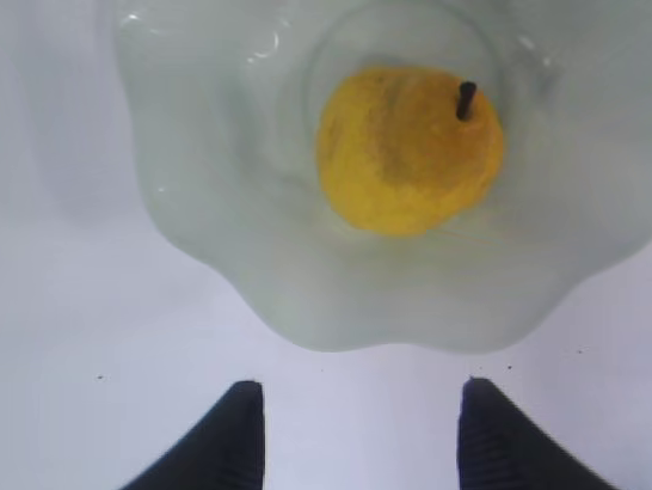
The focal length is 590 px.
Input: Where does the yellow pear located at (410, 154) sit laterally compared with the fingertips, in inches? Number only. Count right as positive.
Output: 0.7
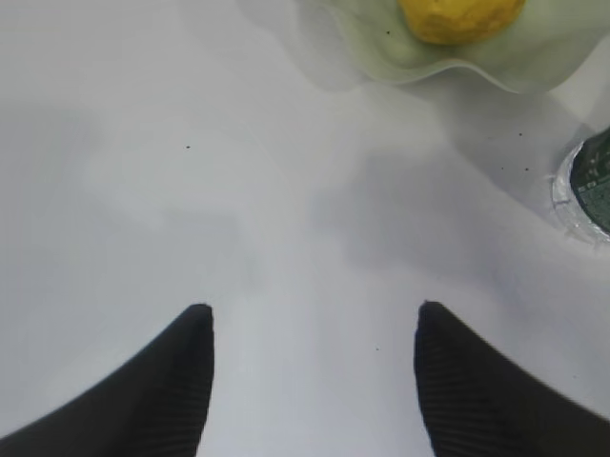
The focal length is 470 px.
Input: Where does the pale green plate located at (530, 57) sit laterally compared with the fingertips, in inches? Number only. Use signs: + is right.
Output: 4.8
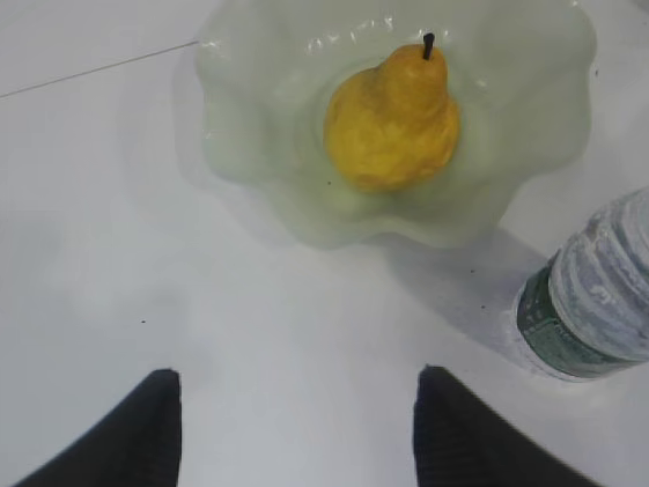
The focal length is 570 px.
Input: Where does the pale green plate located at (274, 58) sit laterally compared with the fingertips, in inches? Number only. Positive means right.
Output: -0.5
